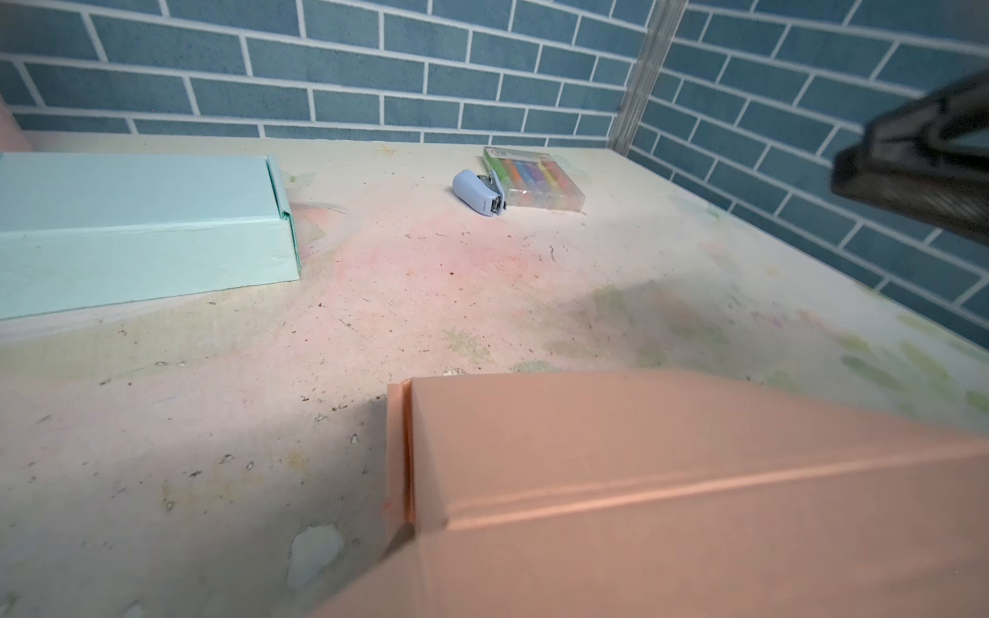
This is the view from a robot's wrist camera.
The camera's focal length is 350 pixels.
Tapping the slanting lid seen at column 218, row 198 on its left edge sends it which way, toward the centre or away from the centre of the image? toward the centre
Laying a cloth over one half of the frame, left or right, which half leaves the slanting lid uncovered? right
